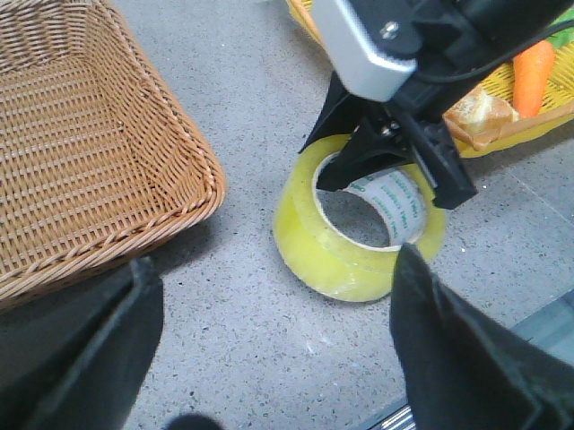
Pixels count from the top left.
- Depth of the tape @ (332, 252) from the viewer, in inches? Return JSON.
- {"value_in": 11}
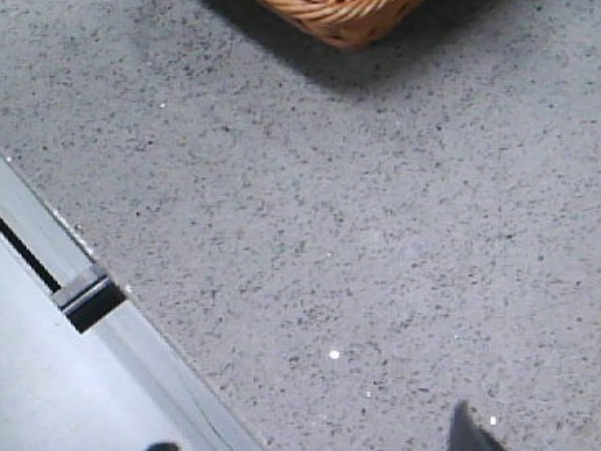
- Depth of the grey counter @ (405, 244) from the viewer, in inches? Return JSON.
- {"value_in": 15}
